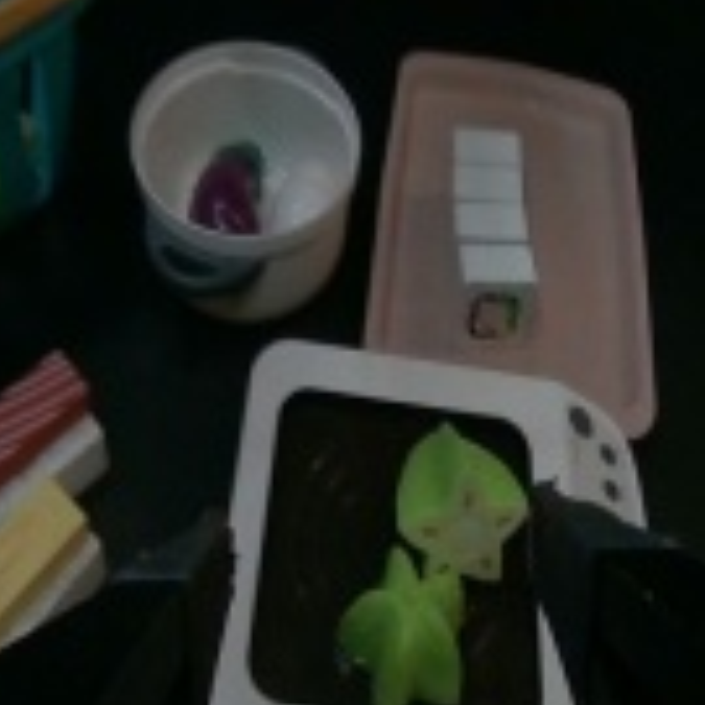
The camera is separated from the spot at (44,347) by 16.0 inches.
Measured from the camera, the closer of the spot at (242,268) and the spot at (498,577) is the spot at (498,577).
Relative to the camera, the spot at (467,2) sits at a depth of 22.8 inches.
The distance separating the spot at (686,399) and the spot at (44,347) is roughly 13.0 inches.
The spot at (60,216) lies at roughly 17.6 inches from the camera.
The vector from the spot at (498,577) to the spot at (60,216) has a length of 11.0 inches.
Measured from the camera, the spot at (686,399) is 16.9 inches away.
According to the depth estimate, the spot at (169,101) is 17.1 inches from the camera.
